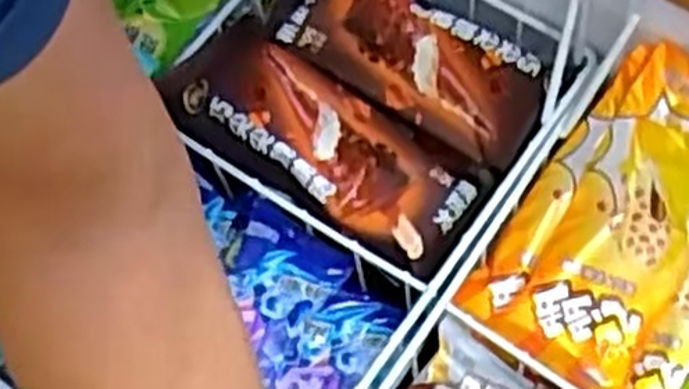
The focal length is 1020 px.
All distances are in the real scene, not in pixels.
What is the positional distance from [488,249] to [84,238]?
25.9 cm

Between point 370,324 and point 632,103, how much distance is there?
0.204 metres

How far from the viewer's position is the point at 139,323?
1.301ft

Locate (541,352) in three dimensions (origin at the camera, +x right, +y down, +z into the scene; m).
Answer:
(0.104, 0.084, 0.538)

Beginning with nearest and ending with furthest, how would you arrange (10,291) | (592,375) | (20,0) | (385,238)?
1. (20,0)
2. (10,291)
3. (592,375)
4. (385,238)

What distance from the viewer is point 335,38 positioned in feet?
2.098

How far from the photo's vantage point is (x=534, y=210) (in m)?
0.571

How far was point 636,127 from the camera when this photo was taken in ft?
1.825

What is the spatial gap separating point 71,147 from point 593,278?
299 mm

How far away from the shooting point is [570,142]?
1.903ft

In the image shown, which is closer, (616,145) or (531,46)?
(616,145)

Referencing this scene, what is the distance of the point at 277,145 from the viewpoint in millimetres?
599

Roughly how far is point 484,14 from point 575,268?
185 mm

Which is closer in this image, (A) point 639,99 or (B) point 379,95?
(A) point 639,99

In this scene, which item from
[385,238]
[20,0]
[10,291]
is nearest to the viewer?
[20,0]

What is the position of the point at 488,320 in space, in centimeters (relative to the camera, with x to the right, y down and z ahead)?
(7.9, 6.9, 56.1)

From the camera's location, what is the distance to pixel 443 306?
554mm

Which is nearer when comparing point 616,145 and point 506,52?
point 616,145

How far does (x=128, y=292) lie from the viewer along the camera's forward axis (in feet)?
1.294

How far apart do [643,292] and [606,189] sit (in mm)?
59

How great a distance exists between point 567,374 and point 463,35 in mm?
217

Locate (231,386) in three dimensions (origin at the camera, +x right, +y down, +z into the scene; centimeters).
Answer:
(-4.6, 7.8, 42.2)

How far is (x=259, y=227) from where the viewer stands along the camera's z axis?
614mm
